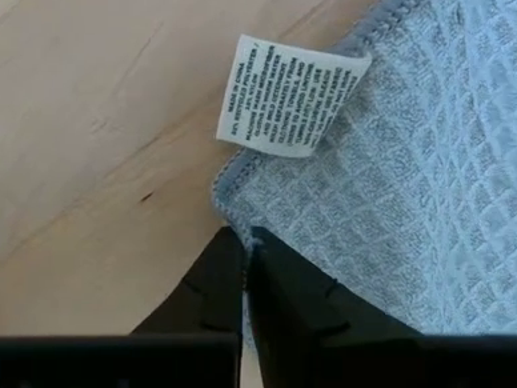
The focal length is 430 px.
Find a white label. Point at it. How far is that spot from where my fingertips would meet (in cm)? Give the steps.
Where the fingertips would meet: pixel (237, 251), depth ≈ 11.0 cm
White label: pixel (289, 96), depth ≈ 9.8 cm
Forward = object depth - fingertip depth = 9.8 - 11.0 = -1.2 cm
Right of the fingertips ≈ 1.1 cm
Down from the fingertips ≈ -3.7 cm
Distance = √(forward² + right² + down²) = √((-1.2)² + 1.1² + (-3.7)²) = 4.0 cm
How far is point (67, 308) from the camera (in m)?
0.116
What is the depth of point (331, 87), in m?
0.097
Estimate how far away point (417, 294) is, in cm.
10.6
